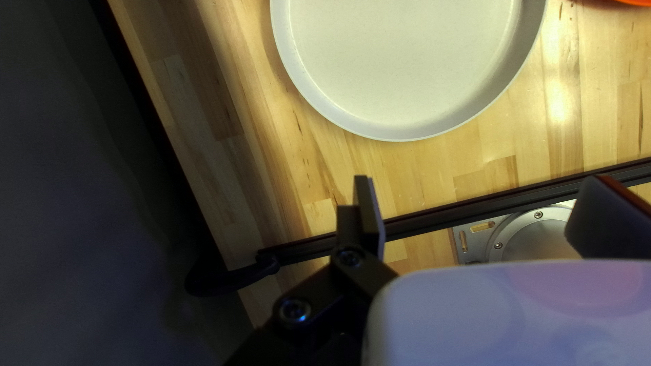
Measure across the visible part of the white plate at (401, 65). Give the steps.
Physical size ≈ 22.5 cm
Edge pixels: (287, 70), (518, 70)
Size in pixels = 518 - 287 = 231 px
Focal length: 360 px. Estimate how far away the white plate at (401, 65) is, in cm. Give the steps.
Distance from the camera = focal length × physical size / size in pixels = 360 × 22.5 / 231 = 35.1 cm
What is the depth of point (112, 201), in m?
0.413
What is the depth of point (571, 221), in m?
0.150
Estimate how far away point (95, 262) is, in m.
0.371
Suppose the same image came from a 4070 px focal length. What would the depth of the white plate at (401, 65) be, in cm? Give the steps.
Distance from the camera = focal length × physical size / size in pixels = 4070 × 22.5 / 231 = 396.4 cm
